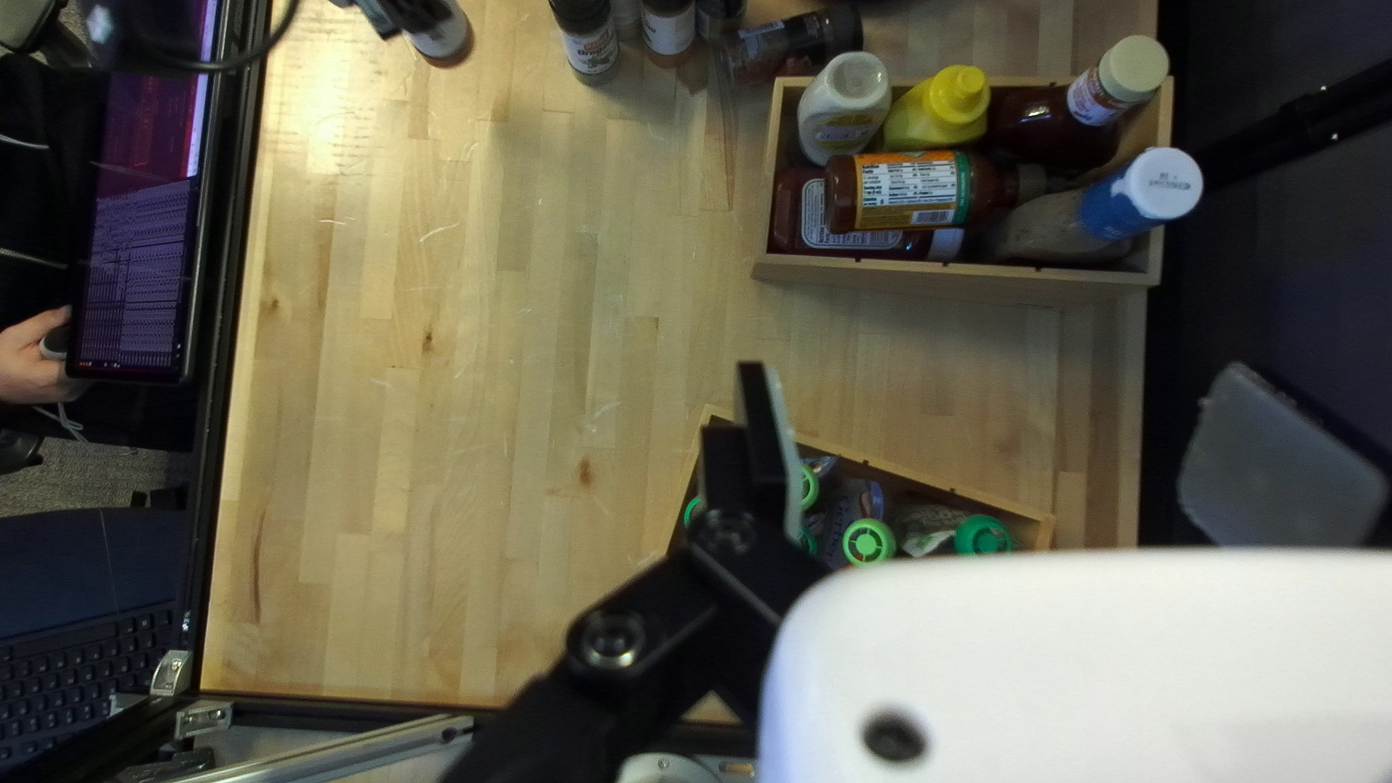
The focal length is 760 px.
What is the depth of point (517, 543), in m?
0.633
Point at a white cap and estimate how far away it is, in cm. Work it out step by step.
Pixel: (1162, 180)
Opposite edges: (1134, 159), (1191, 209)
Size in pixels = sqrt((1191 - 1134)^2 + (209 - 159)^2) = 76 px
True size: about 4.3 cm
Depth = focal length * true size / size in pixels = 760 * 4.3 / 76 = 43.0 cm
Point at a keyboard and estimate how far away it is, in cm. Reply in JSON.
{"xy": [69, 664], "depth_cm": 80.2}
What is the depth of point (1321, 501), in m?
0.123
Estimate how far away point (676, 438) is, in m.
0.637
